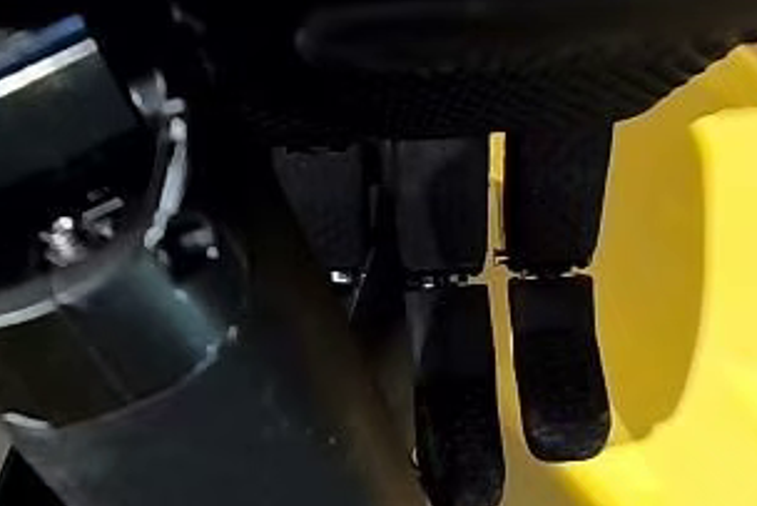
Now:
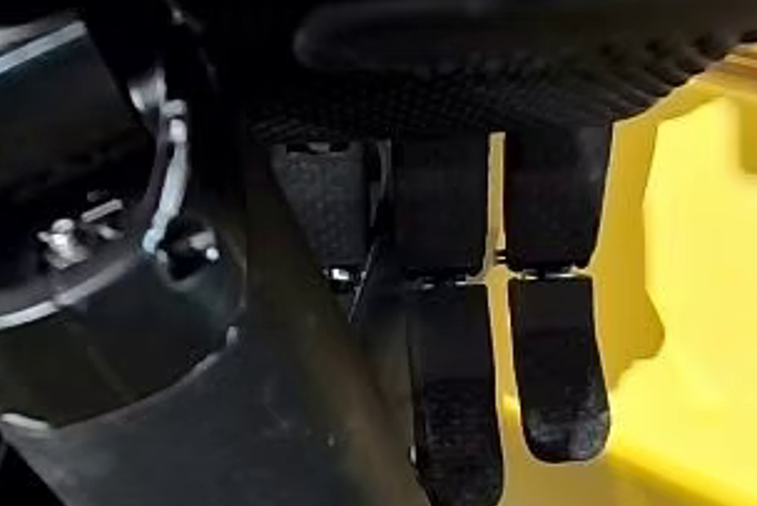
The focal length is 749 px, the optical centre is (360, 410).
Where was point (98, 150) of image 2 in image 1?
on the gripper
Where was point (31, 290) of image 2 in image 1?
on the gripper
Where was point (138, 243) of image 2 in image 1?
on the gripper
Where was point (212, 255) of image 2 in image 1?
on the gripper
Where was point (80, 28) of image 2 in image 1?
on the gripper
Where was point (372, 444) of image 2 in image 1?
on the gripper
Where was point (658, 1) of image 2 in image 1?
on the gripper
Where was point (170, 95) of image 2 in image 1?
on the gripper
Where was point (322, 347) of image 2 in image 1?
on the gripper
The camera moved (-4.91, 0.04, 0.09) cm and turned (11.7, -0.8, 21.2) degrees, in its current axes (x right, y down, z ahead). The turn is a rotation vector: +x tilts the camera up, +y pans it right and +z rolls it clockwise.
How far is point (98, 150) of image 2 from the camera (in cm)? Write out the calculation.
Match in image 1: it moves with the camera, so can't triangulate
Depth by eye ≈ 5.0 cm
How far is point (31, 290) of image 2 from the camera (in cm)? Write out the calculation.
Match in image 1: it moves with the camera, so can't triangulate
Depth by eye ≈ 5.0 cm
